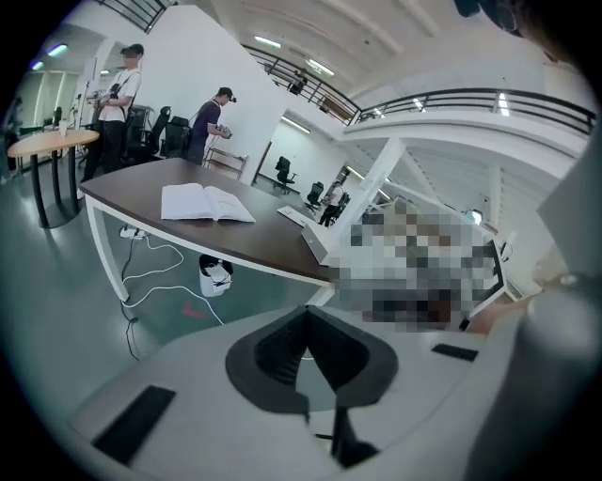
### Give the depth of the book seen at column 206, row 204 relative to the camera. Use cm. Number only.
49

### Which one is less deep in the scene, the point at column 248, row 187 or the point at column 308, row 166?
point at column 248, row 187

### Which of these is closer to the viewer: the point at column 333, row 151 or the point at column 207, row 309?
point at column 207, row 309

### The point at column 348, row 123 — depth (cm)? Number only.
378

### Which has the larger distance to the camera, the point at column 302, row 287 or the point at column 356, row 180?
point at column 356, row 180

### Roughly how far is the book seen at column 206, row 204 from the point at column 302, row 287 in the actual scene (cm)? Number only.
138

